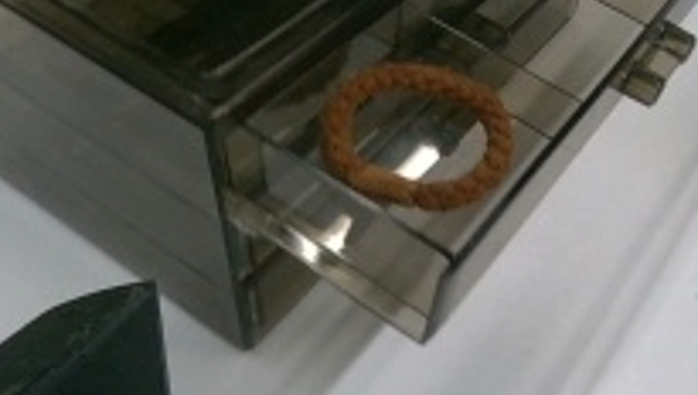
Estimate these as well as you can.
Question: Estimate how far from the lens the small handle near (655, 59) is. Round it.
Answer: 21 cm

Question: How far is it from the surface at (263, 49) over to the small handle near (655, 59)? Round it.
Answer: 12 cm

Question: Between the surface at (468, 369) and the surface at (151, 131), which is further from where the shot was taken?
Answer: the surface at (468, 369)

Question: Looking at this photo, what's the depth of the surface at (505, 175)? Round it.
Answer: 20 cm

